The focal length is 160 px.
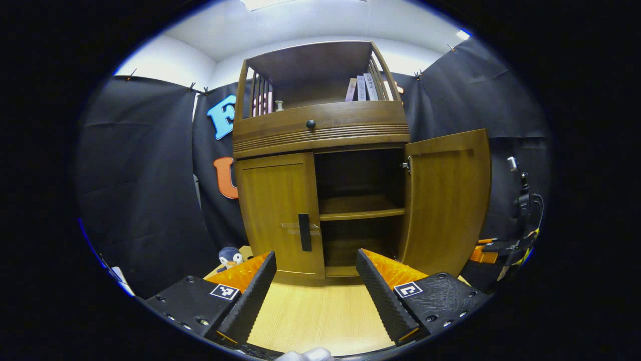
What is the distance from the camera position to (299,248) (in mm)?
473

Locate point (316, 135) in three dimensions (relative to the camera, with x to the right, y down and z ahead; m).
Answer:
(-0.004, -0.144, 0.410)

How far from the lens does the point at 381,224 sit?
74.4 cm

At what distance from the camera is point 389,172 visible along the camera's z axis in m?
0.567

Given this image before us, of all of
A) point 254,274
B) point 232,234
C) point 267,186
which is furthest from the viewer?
point 232,234

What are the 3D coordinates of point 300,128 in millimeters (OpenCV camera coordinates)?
(-48, -171, 416)

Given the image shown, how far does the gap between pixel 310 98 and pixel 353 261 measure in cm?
87.8

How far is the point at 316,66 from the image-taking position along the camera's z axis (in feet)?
1.874

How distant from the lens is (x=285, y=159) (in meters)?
0.433

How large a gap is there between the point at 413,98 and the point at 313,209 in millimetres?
1113

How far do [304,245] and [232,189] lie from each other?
27.09 inches

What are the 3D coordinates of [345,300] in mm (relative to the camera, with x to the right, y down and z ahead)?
(92, 457, 403)

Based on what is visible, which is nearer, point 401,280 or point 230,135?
point 401,280

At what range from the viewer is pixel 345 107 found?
0.392 metres

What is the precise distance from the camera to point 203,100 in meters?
0.819

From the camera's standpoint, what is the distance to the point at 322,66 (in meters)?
0.572

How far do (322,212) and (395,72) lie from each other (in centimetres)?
124.4

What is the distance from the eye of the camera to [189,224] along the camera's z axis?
0.715 meters

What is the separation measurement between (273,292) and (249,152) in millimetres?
587

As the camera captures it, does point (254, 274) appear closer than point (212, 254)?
Yes

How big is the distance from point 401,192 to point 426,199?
13.0 cm

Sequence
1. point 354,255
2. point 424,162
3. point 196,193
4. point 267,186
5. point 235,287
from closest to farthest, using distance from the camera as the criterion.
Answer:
point 235,287 < point 424,162 < point 267,186 < point 354,255 < point 196,193

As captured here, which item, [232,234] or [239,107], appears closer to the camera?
[239,107]
